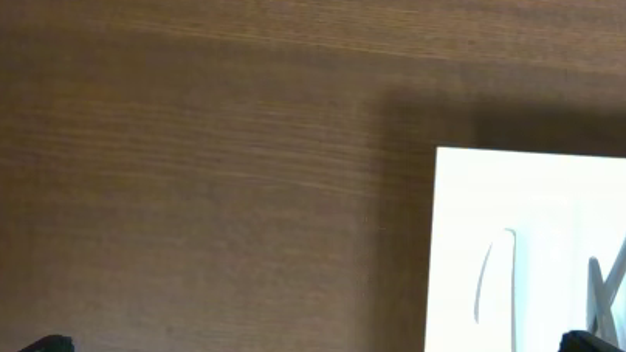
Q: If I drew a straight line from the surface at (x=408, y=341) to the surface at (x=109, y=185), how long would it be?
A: Approx. 24.7cm
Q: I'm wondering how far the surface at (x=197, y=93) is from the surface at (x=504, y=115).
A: Approx. 22.4cm
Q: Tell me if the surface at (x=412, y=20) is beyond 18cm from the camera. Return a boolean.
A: True
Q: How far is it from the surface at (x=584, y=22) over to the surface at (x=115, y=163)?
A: Approx. 35.8cm
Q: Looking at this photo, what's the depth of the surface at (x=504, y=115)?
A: Approx. 36.0cm
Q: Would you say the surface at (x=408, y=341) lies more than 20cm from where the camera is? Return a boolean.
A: True
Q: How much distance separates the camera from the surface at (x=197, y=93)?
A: Approx. 37.3cm
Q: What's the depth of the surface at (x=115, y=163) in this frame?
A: Approx. 37.5cm
